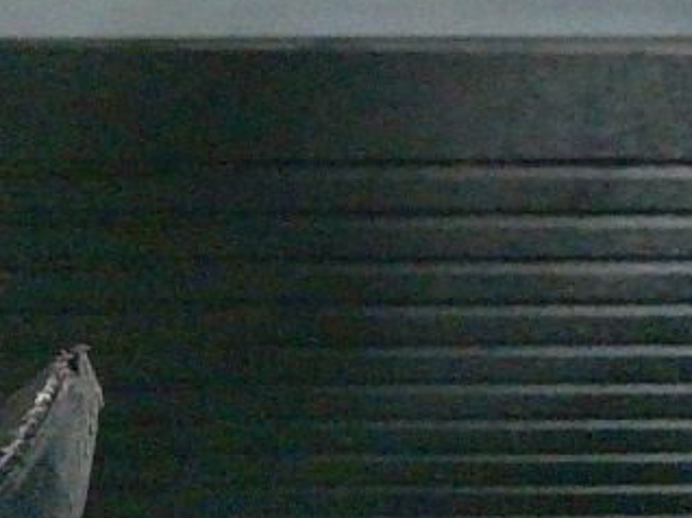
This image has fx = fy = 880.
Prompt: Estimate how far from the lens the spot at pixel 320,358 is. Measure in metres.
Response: The camera is 0.376 m from the spot at pixel 320,358.

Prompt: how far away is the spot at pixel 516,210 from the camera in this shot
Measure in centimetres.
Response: It's 33.0 cm away.

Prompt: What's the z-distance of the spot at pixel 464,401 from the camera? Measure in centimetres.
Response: Looks like 38.7 cm.

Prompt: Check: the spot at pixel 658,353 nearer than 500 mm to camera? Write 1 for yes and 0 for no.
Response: 1

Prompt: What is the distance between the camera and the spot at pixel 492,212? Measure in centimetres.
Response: Depth: 33.1 cm.

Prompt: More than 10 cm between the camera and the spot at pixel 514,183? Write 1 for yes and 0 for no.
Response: 1

